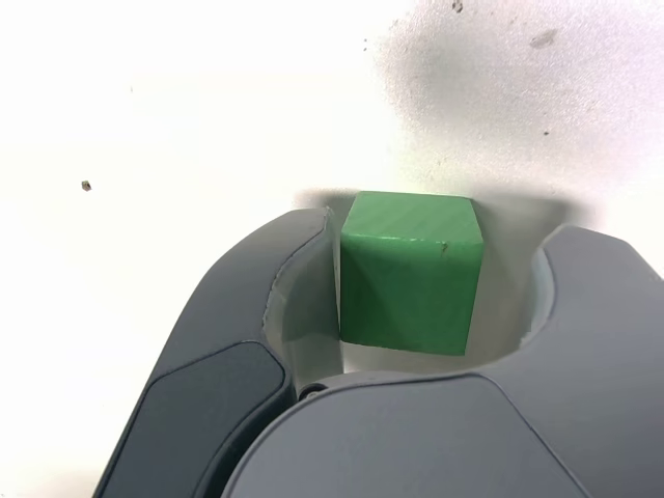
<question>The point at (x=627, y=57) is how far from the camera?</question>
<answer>118 millimeters</answer>
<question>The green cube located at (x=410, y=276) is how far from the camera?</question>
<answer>114 millimeters</answer>
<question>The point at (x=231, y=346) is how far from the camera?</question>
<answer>75 millimeters</answer>
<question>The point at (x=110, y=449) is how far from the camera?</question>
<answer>265 millimeters</answer>
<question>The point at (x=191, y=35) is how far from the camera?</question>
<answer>140 millimeters</answer>
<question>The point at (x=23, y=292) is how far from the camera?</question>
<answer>214 millimeters</answer>
